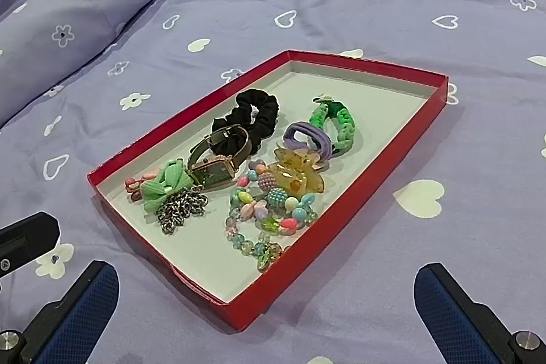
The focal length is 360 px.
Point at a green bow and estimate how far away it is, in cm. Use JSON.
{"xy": [173, 177], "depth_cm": 27.5}
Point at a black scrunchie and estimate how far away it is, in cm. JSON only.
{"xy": [261, 127], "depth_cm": 33.2}
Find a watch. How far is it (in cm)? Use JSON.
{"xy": [209, 172], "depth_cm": 28.6}
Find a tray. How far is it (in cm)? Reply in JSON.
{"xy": [394, 101], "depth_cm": 34.0}
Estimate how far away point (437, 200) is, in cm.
22.3
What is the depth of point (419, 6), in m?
0.442
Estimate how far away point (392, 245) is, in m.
0.203
